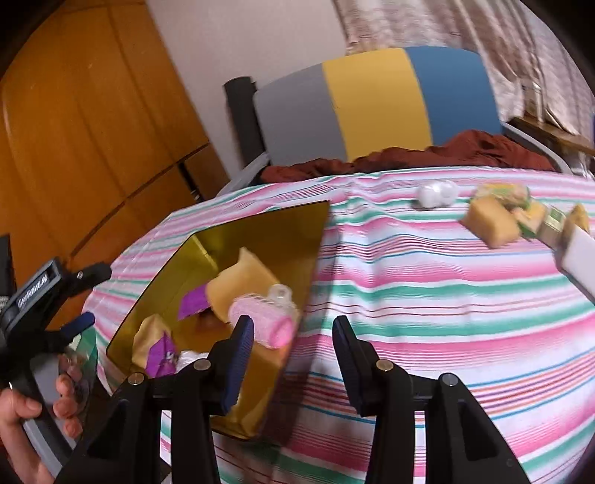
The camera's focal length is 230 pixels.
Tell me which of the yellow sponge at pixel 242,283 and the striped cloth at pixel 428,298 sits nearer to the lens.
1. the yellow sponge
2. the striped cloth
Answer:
2. the striped cloth
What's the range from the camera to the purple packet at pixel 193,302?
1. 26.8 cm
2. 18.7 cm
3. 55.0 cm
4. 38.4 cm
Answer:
1. 26.8 cm
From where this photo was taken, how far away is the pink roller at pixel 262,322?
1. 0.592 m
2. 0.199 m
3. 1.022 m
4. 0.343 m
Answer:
2. 0.199 m
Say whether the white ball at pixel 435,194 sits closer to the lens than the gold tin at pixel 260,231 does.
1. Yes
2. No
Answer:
1. Yes
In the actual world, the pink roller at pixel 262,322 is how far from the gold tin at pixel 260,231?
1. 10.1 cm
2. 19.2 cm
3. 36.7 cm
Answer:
2. 19.2 cm
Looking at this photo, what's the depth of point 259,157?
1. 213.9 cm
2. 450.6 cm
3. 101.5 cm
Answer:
3. 101.5 cm
